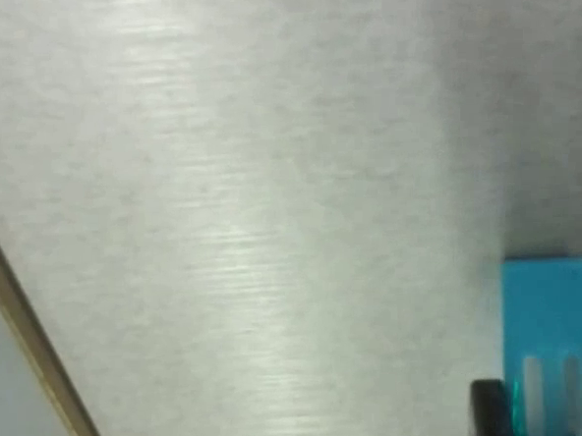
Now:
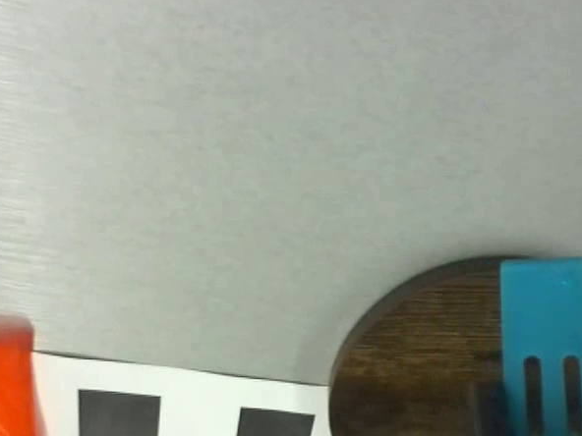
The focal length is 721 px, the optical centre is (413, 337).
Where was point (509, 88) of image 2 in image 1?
out of view
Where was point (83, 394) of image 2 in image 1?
out of view
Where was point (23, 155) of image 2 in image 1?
[320, 299]
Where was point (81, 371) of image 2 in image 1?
out of view
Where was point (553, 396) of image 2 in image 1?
moved
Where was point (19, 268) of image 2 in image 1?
out of view
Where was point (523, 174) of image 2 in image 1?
out of view
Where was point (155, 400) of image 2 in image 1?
out of view
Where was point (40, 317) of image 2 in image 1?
out of view
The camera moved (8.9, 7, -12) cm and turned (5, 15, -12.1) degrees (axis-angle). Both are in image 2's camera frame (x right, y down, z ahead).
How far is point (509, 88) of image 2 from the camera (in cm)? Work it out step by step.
Same point in image 1: out of view, so can't triangulate
Depth by eye ~ 29.8 cm
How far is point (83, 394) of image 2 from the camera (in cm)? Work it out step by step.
Same point in image 1: out of view, so can't triangulate
Depth by eye ~ 36.1 cm
